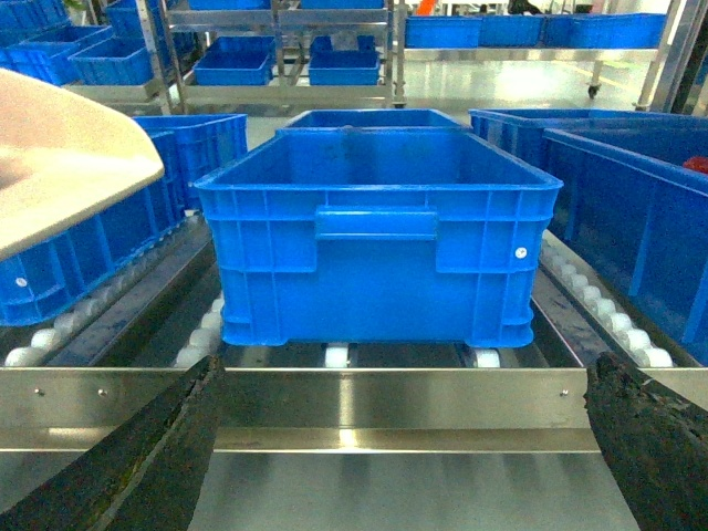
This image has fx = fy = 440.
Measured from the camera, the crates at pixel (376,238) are 0.37m away.
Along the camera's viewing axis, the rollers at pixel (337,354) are 0.44m out.
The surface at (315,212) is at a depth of 0.37m.
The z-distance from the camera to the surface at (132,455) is 0.07m.
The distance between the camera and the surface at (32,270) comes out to 0.48m.
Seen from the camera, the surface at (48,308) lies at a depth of 0.50m.
